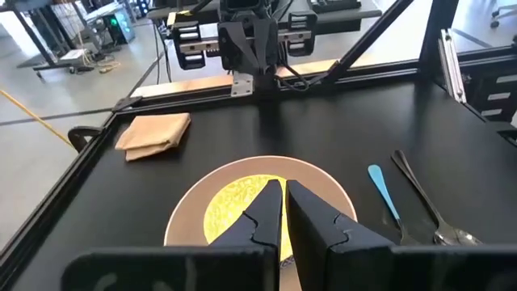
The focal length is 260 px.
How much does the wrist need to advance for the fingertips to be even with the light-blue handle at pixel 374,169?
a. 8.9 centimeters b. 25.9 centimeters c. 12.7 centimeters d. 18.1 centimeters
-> b.
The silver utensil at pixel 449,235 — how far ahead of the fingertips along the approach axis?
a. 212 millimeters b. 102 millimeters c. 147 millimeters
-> c.
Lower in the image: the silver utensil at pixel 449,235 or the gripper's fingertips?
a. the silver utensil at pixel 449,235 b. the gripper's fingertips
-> a.
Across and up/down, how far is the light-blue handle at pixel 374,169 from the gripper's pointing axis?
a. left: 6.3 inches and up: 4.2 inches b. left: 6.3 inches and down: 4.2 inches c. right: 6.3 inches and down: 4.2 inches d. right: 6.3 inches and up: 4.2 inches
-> c.
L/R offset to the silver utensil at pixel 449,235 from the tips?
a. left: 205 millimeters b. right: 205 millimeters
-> b.
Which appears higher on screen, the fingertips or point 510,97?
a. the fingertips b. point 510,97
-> b.
